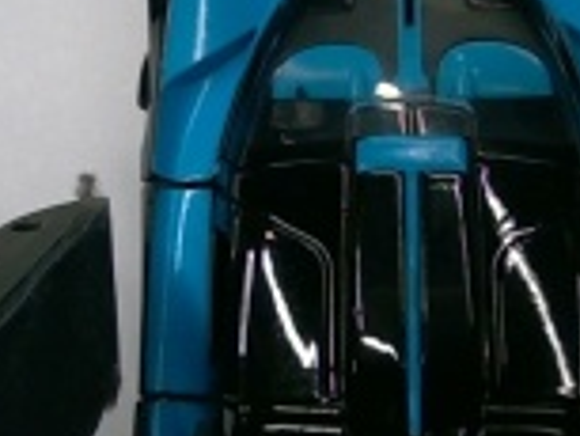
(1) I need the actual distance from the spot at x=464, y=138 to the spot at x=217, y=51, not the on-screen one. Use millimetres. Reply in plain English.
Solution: Between the spot at x=464, y=138 and the spot at x=217, y=51, the distance is 29 mm.
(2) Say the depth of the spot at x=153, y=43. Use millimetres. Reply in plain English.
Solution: The depth of the spot at x=153, y=43 is 91 mm.
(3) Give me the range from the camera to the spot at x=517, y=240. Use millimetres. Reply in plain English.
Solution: The photo places the spot at x=517, y=240 at a depth of 75 mm.
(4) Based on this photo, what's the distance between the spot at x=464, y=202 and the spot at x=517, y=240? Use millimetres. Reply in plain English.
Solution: Straight-line distance, the spot at x=464, y=202 to the spot at x=517, y=240: 6 mm.
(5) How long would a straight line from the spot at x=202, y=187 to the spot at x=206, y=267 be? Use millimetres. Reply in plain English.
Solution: The direct distance between the spot at x=202, y=187 and the spot at x=206, y=267 works out to 8 mm.
